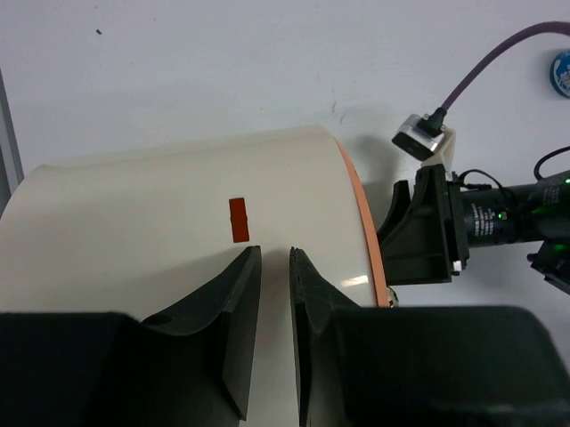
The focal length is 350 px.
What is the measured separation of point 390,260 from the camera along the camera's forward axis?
0.977 feet

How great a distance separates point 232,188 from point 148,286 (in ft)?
0.181

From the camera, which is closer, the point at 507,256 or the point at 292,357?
the point at 292,357

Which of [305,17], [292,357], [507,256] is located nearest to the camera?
[292,357]

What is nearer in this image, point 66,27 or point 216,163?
point 216,163

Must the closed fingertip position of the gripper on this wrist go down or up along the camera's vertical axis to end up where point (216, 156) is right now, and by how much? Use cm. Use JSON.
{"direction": "up", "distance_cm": 4.5}

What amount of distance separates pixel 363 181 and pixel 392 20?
0.196 meters

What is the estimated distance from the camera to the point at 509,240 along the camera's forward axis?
1.033 ft

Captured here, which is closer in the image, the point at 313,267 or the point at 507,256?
the point at 313,267

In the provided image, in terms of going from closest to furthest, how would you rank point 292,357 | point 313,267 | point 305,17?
point 313,267, point 292,357, point 305,17

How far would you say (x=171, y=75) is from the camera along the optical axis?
14.97 inches

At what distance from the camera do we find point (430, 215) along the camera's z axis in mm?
293

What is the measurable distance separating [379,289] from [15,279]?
0.512ft

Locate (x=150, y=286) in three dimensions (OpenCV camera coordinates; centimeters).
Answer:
(-5.9, 3.1, 14.8)

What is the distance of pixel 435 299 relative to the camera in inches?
16.55

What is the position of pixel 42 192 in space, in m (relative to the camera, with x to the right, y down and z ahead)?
(-0.114, -0.010, 0.160)

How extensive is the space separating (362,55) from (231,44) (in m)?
0.151

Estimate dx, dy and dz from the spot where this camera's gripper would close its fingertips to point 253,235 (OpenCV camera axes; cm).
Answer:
(-0.8, -0.9, 0.3)

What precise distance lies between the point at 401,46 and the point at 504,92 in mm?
144

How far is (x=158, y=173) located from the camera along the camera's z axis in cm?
15.9

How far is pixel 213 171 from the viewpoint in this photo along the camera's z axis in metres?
0.159

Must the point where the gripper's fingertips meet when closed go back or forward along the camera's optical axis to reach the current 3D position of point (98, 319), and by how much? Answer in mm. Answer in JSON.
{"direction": "back", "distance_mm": 116}

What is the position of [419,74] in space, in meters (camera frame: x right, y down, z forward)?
(0.157, -0.167, 0.415)

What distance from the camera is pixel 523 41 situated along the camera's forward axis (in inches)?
16.96

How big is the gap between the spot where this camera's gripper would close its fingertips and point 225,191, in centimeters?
3.6

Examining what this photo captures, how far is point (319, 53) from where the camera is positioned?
1.313ft

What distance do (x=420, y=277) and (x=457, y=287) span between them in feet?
0.532
